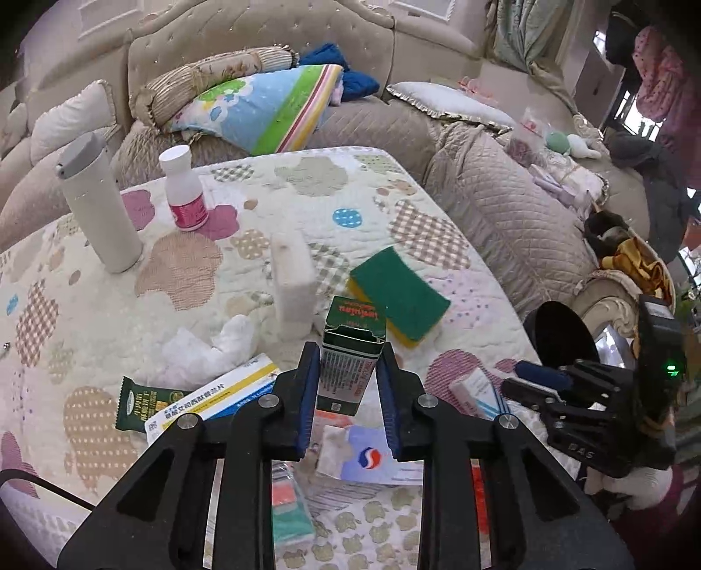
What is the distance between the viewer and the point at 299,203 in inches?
14.42

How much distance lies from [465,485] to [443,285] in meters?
0.29

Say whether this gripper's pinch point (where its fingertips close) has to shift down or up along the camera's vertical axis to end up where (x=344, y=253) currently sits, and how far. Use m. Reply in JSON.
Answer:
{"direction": "up", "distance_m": 0.075}

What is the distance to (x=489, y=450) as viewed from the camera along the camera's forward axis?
61mm

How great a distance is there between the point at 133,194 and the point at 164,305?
0.855 ft

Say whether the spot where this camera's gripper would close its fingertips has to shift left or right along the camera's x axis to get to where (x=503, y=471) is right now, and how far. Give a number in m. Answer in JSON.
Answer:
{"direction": "right", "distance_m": 0.040}

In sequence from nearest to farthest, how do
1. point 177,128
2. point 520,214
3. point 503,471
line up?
point 503,471 < point 177,128 < point 520,214

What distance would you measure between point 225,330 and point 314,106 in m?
0.89

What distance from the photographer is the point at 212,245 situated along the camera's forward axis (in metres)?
0.30

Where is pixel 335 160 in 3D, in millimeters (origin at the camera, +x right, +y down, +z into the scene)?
(-20, -229, 452)

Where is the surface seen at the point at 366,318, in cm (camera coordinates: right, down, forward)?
(0.8, 1.3, 11.0)

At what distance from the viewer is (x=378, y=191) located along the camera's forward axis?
413 mm

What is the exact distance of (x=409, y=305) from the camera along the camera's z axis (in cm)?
26.3

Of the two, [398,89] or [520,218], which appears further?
[398,89]

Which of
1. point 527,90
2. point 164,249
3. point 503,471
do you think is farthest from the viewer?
point 527,90

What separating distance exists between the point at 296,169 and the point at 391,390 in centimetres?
41.7

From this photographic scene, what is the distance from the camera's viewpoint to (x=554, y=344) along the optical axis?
0.40m

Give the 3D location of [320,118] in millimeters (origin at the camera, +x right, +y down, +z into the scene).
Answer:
(-95, -597, 821)

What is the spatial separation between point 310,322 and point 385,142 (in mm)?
967

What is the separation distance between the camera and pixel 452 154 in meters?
1.01

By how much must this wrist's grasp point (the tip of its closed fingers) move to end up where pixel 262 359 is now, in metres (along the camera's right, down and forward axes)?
(-0.070, 0.025, 0.079)

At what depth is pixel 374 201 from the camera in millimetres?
397

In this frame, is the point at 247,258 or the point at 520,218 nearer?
the point at 247,258

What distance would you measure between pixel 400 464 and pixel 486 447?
148 mm

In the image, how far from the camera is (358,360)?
0.11 metres

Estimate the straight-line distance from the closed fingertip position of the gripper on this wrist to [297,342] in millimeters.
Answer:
129

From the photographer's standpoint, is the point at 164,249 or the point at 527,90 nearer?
the point at 164,249
